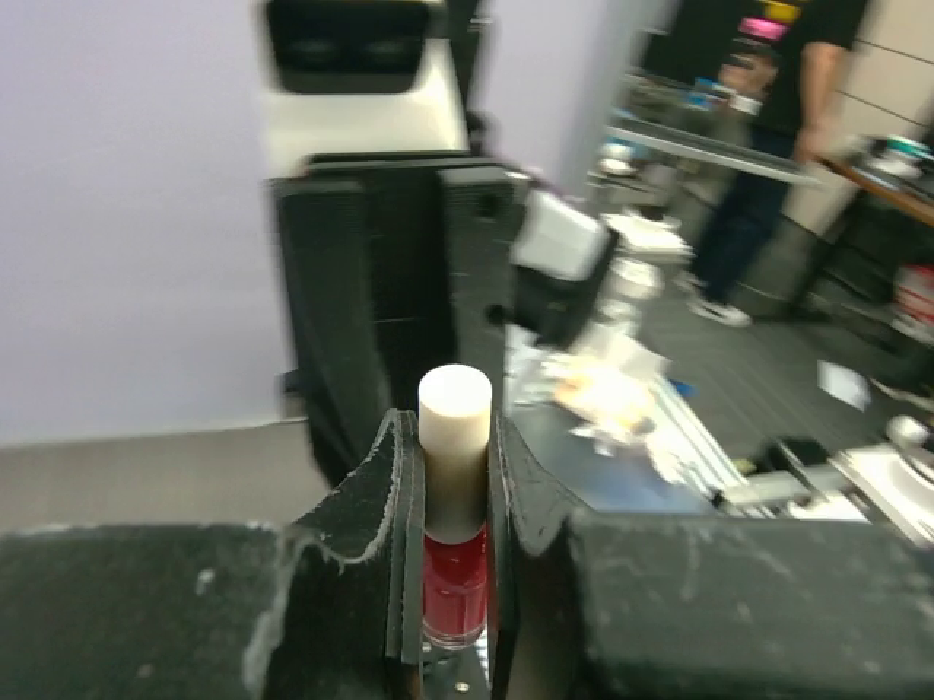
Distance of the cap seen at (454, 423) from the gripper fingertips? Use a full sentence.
The cap seen at (454, 423) lies roughly 4.4 centimetres from the fingertips.
